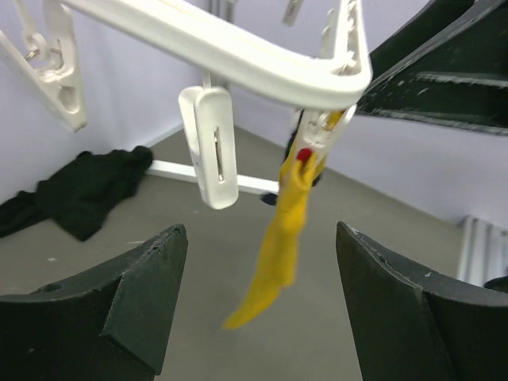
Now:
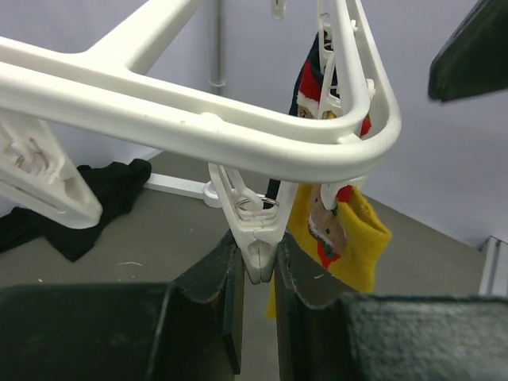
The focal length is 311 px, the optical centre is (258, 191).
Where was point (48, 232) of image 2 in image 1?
[57, 213]
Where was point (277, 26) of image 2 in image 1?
[272, 21]
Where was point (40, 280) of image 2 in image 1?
[52, 259]
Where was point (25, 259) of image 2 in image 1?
[33, 240]
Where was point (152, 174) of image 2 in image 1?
[154, 160]
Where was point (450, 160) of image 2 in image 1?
[432, 145]
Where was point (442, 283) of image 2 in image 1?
[428, 255]
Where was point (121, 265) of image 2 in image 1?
[130, 244]
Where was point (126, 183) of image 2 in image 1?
[130, 168]
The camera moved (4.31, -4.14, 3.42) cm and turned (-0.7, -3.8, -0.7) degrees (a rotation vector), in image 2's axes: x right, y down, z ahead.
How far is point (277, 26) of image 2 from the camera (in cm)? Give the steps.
Match in image 1: (272, 21)
Lens distortion: small
With the camera's turn undone = (272, 21) rotated by (0.7, 3.8, 0.7) degrees = (295, 15)
Disparity in x = 295 - 277 = 18 px
Pixels from centre = 295 - 258 = 37 px
Depth = (focal length · move right - pixels from centre · move ahead) / disparity = (311 · 4.31 - 37 · 3.42) / 18 = (1340.41 - 126.54) / 18 = 1213.87 / 18 = 67.4 cm
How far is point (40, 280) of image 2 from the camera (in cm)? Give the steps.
Match in image 1: (52, 259)
Lens distortion: small
With the camera's turn undone = (52, 259) rotated by (0.7, 3.8, 0.7) degrees = (80, 250)
Disparity in x = 80 - 40 = 40 px
Pixels from centre = 80 - 258 = -178 px
Depth = (focal length · move right - pixels from centre · move ahead) / disparity = (311 · 4.31 - (-178) · 3.42) / 40 = (1340.41 - (-608.76)) / 40 = 1949.17 / 40 = 48.7 cm
